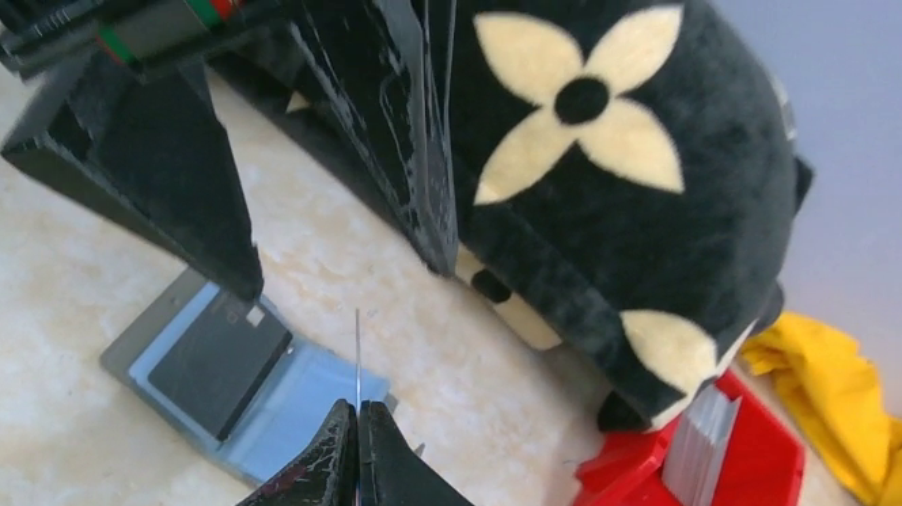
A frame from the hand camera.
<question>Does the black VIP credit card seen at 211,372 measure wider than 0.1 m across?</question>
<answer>No</answer>
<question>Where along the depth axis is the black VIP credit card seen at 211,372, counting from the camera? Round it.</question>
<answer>That's 13 in.</answer>
